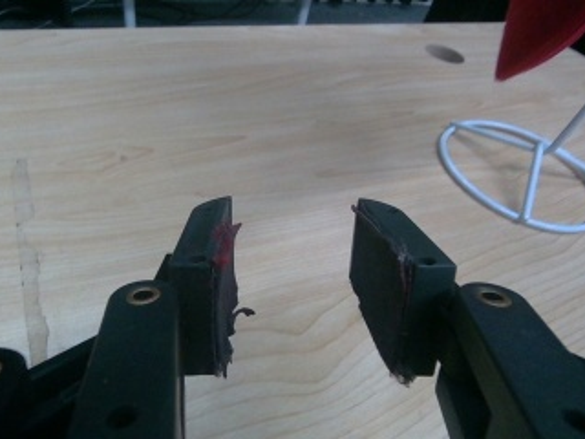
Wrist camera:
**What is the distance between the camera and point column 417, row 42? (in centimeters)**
51.8 cm

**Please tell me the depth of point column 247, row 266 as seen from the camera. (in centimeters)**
22.5 cm

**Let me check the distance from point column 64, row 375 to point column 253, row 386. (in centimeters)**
13.0 cm

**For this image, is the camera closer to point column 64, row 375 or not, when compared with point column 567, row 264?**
yes

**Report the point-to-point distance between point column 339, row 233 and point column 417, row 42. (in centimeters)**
37.2 cm

